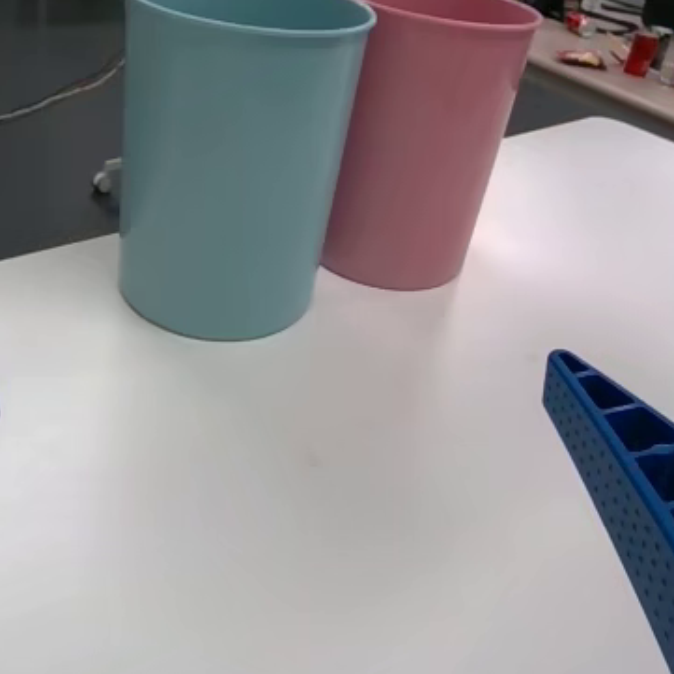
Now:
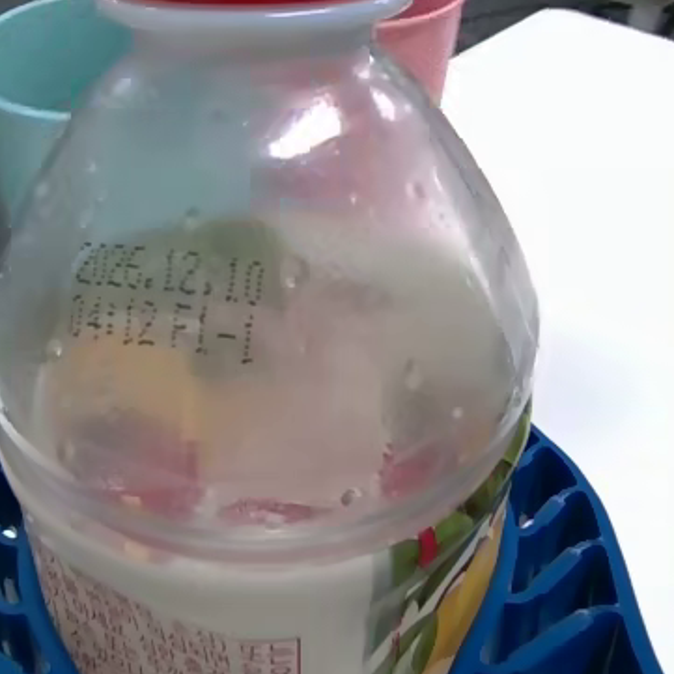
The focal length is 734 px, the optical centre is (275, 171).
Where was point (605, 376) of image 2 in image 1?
[630, 384]
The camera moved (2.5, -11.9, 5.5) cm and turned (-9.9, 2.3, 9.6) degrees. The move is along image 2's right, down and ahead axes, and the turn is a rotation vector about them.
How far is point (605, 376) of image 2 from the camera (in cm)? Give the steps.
Same point in image 1: (630, 384)
Lens distortion: small
Corrected for the turn = (630, 384) rotated by (9.9, -2.3, -9.6) degrees = (604, 194)
Disparity in y = 194 - 376 = -182 px
Pixels from centre = 194 - 171 = 23 px
Depth = (focal length * move down - pixels from centre * move ahead) / disparity = (734 * (-11.9) - 23 * 5.5) / (-182) = (-8734.6 - 126.5) / (-182) = -8861.1 / (-182) = 48.7 cm
